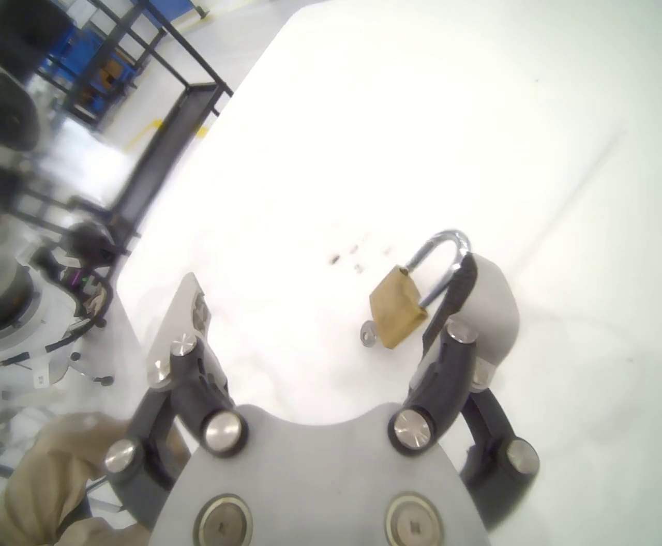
Find the distance between the silver shackle at pixel column 441, row 252 and the camera. [cm] Number only.

17.5

How far does the white table at pixel column 414, row 103 lie from the point of view of this shot in cm? Number only.

23.3

Estimate, in the real 3D scene, the distance from the silver shackle at pixel column 441, row 252 to the white table at pixel column 414, row 103. [cm] Number only.

15.5

How far from the camera would you say the point at column 271, row 105 is in cm? Number only.

35.2

How far away from the viewer does the point at column 357, row 130 sit in cm? Number only.

25.4

Estimate how far from the lens the point at column 300, row 119 is. [cm] Number only.

30.6

Can you tell me whether the point at column 535, row 139 or the point at column 234, row 113 is closer to the camera?

point at column 535, row 139

Okay, the point at column 221, row 354 versus the point at column 334, row 294: which one's closer to the camera?

point at column 334, row 294

